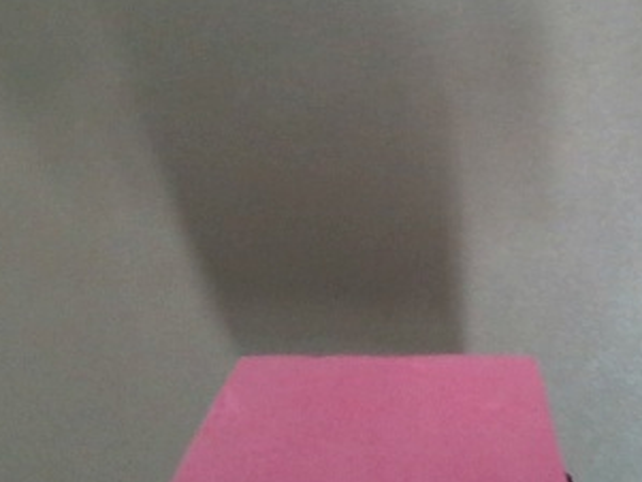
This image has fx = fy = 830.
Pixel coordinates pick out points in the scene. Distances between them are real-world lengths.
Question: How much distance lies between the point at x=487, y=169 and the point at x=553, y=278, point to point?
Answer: distance from the point at x=487, y=169 to the point at x=553, y=278 is roughly 35 mm

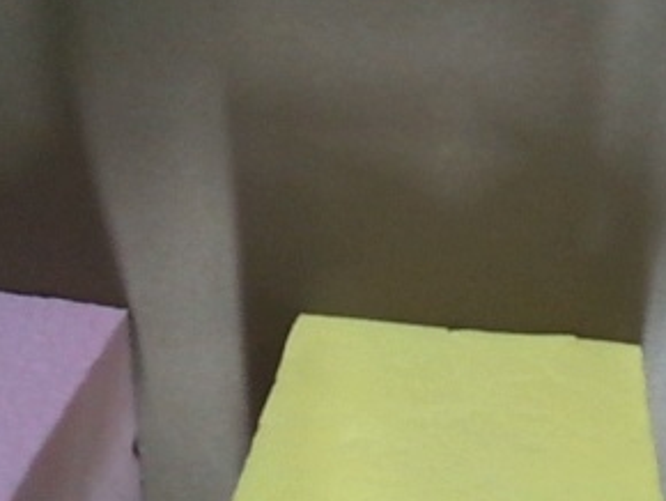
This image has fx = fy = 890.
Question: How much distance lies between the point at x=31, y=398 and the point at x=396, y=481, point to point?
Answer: distance from the point at x=31, y=398 to the point at x=396, y=481 is roughly 65 mm

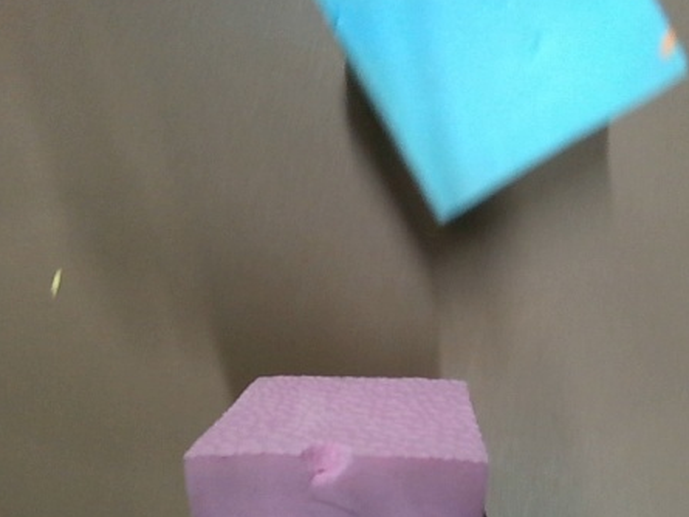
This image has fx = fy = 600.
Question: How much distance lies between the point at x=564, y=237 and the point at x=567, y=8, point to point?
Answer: distance from the point at x=564, y=237 to the point at x=567, y=8 is roughly 79 mm

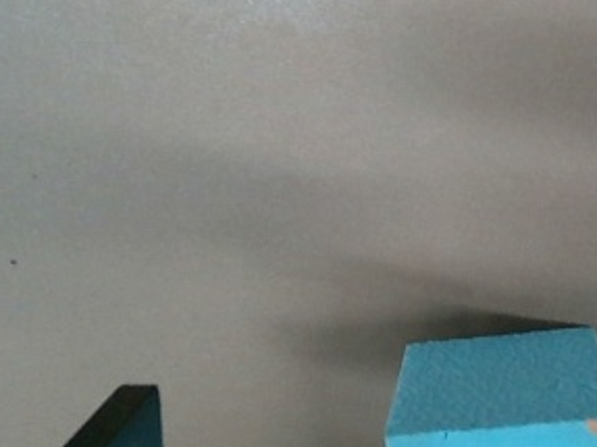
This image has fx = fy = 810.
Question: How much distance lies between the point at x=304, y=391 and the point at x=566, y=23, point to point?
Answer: distance from the point at x=304, y=391 to the point at x=566, y=23 is roughly 143 mm

